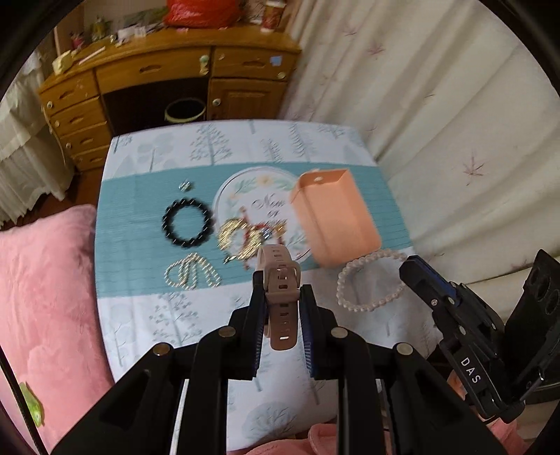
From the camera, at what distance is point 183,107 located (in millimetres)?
996

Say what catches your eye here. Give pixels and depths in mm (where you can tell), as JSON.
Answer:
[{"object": "tray", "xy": [336, 217], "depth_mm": 423}, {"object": "desk", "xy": [140, 315], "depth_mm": 270}, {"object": "bead bracelet", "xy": [187, 222]}, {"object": "plate", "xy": [245, 189], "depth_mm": 393}, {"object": "pearl strand", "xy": [193, 271]}]

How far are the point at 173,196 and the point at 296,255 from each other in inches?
9.67

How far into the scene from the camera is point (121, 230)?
0.304 metres

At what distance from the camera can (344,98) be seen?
1.792 feet

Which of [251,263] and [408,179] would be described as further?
[408,179]

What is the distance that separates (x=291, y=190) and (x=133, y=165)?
331 millimetres

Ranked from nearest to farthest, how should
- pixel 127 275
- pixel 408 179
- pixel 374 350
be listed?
pixel 374 350 < pixel 127 275 < pixel 408 179

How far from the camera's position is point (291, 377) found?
0.972 ft

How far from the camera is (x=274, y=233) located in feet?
1.236

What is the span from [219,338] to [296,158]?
0.441 m

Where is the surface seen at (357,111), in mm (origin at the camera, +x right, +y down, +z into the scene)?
(240, -386, 548)

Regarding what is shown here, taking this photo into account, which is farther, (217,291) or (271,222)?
(271,222)

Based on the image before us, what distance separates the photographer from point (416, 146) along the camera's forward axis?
16.01 inches

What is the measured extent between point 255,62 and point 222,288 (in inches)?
33.18

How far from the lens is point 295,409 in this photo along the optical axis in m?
0.275

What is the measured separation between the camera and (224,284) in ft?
1.066

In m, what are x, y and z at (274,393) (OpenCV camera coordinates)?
(-0.007, 0.251, 0.280)
